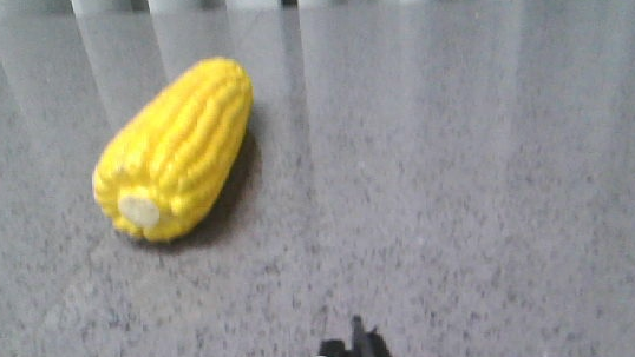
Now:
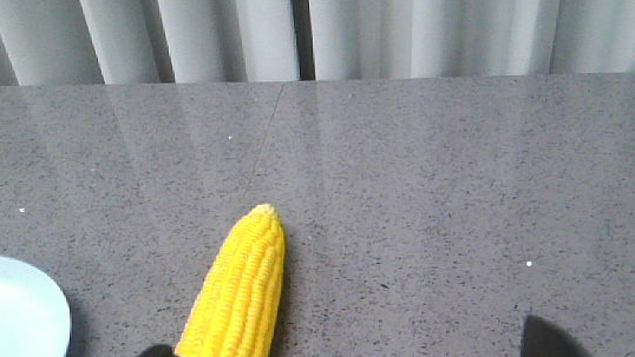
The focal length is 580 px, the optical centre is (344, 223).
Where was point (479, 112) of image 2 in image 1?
[474, 22]
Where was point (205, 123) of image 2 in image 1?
[177, 37]
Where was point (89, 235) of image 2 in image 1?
[33, 112]
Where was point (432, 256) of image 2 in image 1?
[423, 117]
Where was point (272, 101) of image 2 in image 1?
[250, 22]
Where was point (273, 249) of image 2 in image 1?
[236, 85]
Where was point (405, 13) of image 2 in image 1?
out of view
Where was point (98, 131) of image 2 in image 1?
[60, 44]
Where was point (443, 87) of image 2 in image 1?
[434, 8]
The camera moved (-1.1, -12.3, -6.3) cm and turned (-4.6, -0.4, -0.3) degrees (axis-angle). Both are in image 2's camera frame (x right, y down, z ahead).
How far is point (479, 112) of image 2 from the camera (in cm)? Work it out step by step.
In image 1: (474, 22)
Lens distortion: small
Corrected for the turn = (474, 22) rotated by (4.6, 0.4, 0.3) degrees = (484, -31)
Disparity in y = -31 - 112 = -143 px
Pixels from centre = -31 - 223 = -254 px
Depth = (focal length * move down - pixels from centre * move ahead) / disparity = (580 * (-12.3) - (-254) * (-6.3)) / (-143) = (-7134 - 1600.2) / (-143) = -8734.2 / (-143) = 61.1 cm
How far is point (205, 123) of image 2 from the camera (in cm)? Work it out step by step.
In image 1: (177, 37)
Lens distortion: small
Corrected for the turn = (177, 37) rotated by (4.6, 0.4, 0.3) degrees = (178, -16)
Disparity in y = -16 - 123 = -139 px
Pixels from centre = -16 - 223 = -239 px
Depth = (focal length * move down - pixels from centre * move ahead) / disparity = (580 * (-12.3) - (-239) * (-6.3)) / (-139) = (-7134 - 1505.7) / (-139) = -8639.7 / (-139) = 62.2 cm
